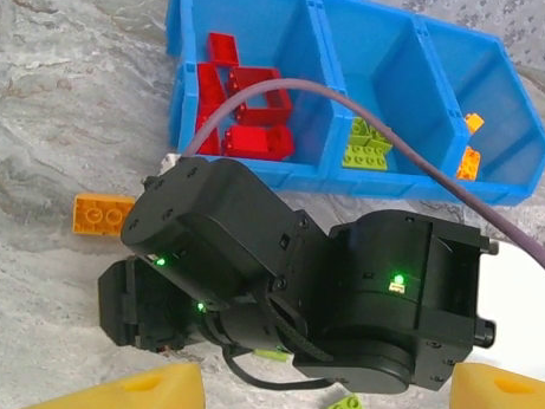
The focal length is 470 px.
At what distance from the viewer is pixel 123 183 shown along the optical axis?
46.8 cm

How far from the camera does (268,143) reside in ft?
1.716

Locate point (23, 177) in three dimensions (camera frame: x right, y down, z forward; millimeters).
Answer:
(-223, -24, 439)

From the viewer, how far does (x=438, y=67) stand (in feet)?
1.811

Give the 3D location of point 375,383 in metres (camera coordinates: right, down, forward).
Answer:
(0.048, 0.084, 0.212)

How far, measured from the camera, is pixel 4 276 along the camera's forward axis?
0.392 metres

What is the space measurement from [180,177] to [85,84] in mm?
336

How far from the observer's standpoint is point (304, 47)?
527 mm

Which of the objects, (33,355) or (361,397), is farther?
(361,397)

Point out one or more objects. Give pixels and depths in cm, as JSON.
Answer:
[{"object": "blue three-compartment plastic tray", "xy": [246, 2], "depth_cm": 54.9}]

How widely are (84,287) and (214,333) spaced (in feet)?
0.565

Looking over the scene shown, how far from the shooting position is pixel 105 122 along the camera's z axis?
1.631 feet

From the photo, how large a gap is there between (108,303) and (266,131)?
265 millimetres

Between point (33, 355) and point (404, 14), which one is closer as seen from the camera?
point (33, 355)

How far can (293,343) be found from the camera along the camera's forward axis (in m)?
0.230

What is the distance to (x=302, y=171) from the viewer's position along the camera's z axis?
472mm

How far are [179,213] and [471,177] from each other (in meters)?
0.501

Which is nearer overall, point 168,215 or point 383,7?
point 168,215
